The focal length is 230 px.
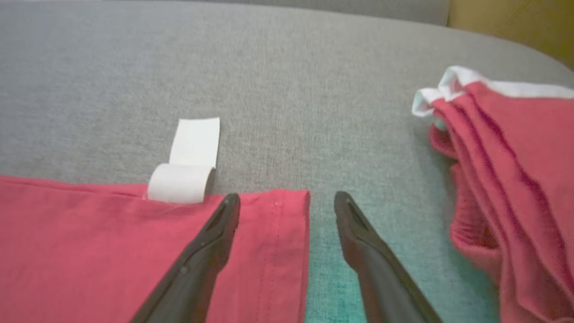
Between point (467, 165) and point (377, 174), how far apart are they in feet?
0.140

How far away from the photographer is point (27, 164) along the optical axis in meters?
0.123

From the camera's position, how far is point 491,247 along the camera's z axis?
0.319 feet

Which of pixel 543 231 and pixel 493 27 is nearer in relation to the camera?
pixel 543 231

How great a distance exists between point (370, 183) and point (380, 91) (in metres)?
0.075

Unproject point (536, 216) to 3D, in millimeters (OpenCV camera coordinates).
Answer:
(97, 21, 86)

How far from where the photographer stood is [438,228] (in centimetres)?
12.5

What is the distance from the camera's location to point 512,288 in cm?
8.6

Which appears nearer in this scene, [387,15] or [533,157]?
[533,157]

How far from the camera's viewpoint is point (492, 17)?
12.97 inches

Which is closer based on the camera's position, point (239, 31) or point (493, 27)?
point (239, 31)

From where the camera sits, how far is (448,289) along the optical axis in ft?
0.362

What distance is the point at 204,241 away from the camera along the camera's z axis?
7.7cm

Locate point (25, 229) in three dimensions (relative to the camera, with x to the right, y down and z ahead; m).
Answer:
(-0.130, 0.033, 0.106)

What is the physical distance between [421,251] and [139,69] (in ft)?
0.691

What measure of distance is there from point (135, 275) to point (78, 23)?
0.218 meters

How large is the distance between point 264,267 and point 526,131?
0.135 meters

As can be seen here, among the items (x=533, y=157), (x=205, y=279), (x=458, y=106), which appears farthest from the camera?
(x=458, y=106)

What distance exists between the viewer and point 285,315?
0.310 feet

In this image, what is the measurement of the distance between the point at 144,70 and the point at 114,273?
13.3 cm

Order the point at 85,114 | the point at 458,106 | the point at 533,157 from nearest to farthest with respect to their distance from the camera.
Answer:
the point at 533,157, the point at 458,106, the point at 85,114

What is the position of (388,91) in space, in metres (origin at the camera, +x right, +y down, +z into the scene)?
(0.072, -0.050, 0.172)

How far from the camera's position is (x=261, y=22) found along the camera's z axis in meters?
0.209
